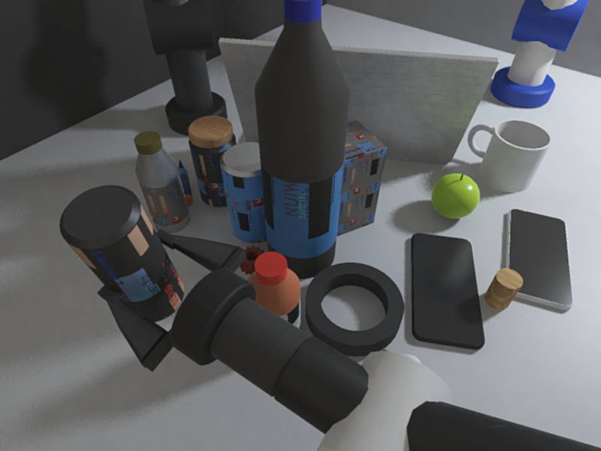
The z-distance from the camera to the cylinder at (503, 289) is 46.7 cm.
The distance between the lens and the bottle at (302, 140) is 37.5 cm.
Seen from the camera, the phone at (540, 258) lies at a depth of 53.6 cm.
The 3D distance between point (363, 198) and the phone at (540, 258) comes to 23.8 cm.
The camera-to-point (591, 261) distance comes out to 54.3 cm.
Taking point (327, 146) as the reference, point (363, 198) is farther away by 15.4 cm.
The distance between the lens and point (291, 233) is 46.5 cm.
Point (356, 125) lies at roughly 53.1 cm from the camera.
